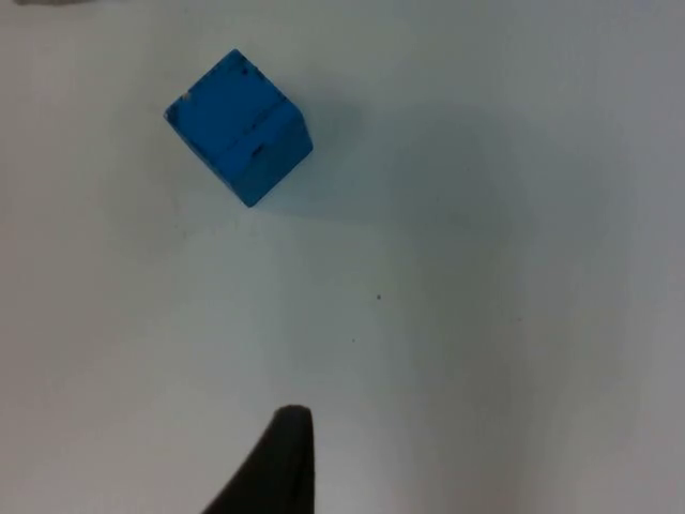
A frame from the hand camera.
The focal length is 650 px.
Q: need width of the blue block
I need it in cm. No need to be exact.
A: 7 cm.
